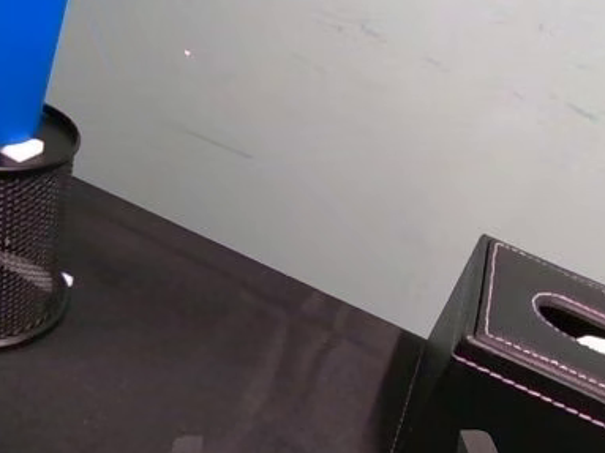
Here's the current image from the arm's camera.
1. Tell me which of point (492, 11) and the black tissue box at (602, 425) sits nearer to the lens.
1: point (492, 11) 2: the black tissue box at (602, 425)
2: the black tissue box at (602, 425)
2. Point (184, 57) vs point (79, 395): how much deeper into the scene is the first?
1: 249 mm 2: 447 mm
2: 447 mm
3. what's the gap in depth from point (251, 341) to point (56, 89)
1: 435 mm 2: 686 mm
1: 435 mm
